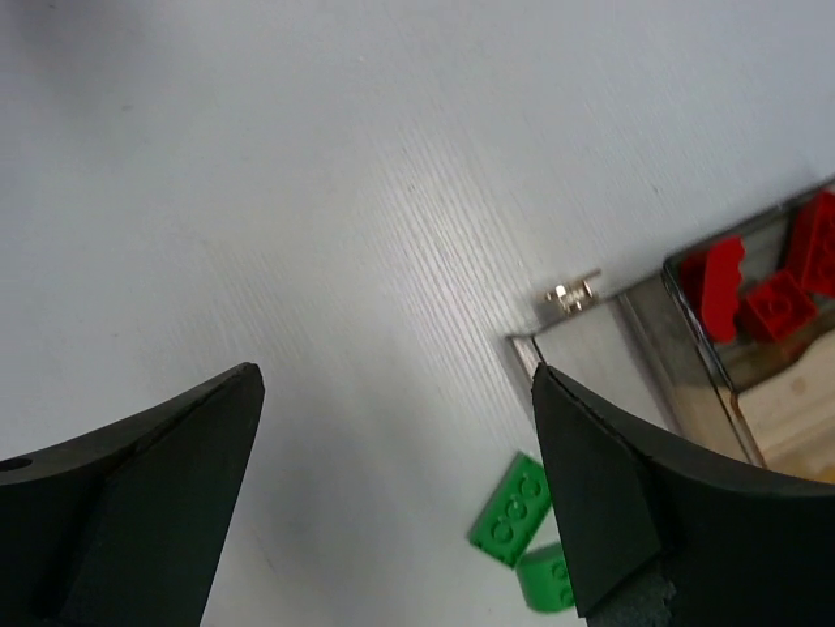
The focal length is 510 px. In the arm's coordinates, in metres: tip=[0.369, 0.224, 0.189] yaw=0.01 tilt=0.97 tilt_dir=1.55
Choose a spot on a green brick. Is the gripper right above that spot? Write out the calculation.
Green brick: at (502, 532)
Going straight down, the gripper lands at: (392, 370)
Error right in the image: about 0.069 m
Error up in the image: about -0.098 m
Image right, in the arm's axes = (cos(yaw), sin(yaw)) = (cos(0.01), sin(0.01)) = (1.000, 0.010)
Image up, in the arm's axes = (-sin(yaw), cos(yaw)) = (-0.010, 1.000)
Move = error right * image right + error up * image up = 0.069 * (1.000, 0.010) + (-0.098) * (-0.010, 1.000) = (0.070, -0.097) m
Goal = tip + move = (0.369, 0.224) + (0.070, -0.097) = (0.439, 0.127) m
Distance to move = sqrt(0.070^2 + (-0.097)^2) = 0.120 m
Lined up (within 0.02 m)? 0.120 >= 0.02, so no
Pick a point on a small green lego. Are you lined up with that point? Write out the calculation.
Small green lego: at (540, 571)
Going straight down, the gripper lands at: (392, 370)
Error right in the image: about 0.090 m
Error up in the image: about -0.118 m
Image right, in the arm's axes = (cos(yaw), sin(yaw)) = (cos(0.01), sin(0.01)) = (1.000, 0.010)
Image up, in the arm's axes = (-sin(yaw), cos(yaw)) = (-0.010, 1.000)
Move = error right * image right + error up * image up = 0.090 * (1.000, 0.010) + (-0.118) * (-0.010, 1.000) = (0.091, -0.117) m
Goal = tip + move = (0.369, 0.224) + (0.091, -0.117) = (0.460, 0.107) m
Distance to move = sqrt(0.091^2 + (-0.117)^2) = 0.148 m
Lined up (within 0.02 m)? 0.148 >= 0.02, so no
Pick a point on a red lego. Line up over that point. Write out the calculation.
Red lego: at (778, 307)
Going straight down, the gripper lands at: (392, 370)
Error right in the image: about 0.231 m
Error up in the image: about 0.041 m
Image right, in the arm's axes = (cos(yaw), sin(yaw)) = (cos(0.01), sin(0.01)) = (1.000, 0.010)
Image up, in the arm's axes = (-sin(yaw), cos(yaw)) = (-0.010, 1.000)
Move = error right * image right + error up * image up = 0.231 * (1.000, 0.010) + 0.041 * (-0.010, 1.000) = (0.231, 0.043) m
Goal = tip + move = (0.369, 0.224) + (0.231, 0.043) = (0.600, 0.267) m
Distance to move = sqrt(0.231^2 + 0.043^2) = 0.235 m
Lined up to begin with (within 0.02 m)? 0.235 >= 0.02, so no
